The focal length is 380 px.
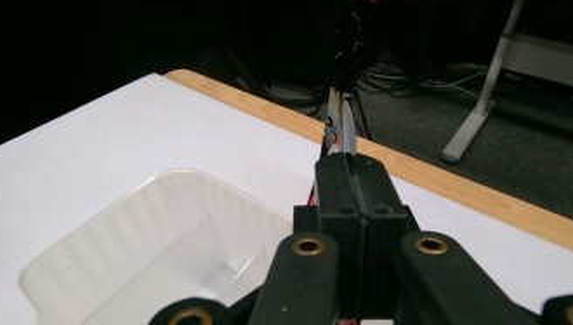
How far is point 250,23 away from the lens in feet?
5.091

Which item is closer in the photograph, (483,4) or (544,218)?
(544,218)

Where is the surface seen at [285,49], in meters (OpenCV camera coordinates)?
(-0.002, -0.519, 1.734)

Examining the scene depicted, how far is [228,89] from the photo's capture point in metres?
0.586

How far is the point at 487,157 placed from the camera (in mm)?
1449

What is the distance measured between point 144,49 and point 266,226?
109.8 cm

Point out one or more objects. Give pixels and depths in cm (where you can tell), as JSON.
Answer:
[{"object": "thin packet", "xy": [337, 120]}, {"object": "tub", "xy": [98, 270], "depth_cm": 27.1}]

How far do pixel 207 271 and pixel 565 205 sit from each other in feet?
4.586

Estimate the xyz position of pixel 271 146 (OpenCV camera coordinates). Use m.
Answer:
(-0.017, -0.019, 0.458)

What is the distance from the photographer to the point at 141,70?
48.18 inches

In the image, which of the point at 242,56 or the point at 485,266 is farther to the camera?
the point at 242,56

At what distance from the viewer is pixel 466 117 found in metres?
1.690

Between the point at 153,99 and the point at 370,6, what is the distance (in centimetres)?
163.0

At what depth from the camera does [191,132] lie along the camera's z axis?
481 mm

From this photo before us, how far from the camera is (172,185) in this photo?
0.297 meters

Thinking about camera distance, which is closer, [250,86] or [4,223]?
[4,223]

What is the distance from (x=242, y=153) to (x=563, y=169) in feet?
4.824

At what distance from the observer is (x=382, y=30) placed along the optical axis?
1980mm
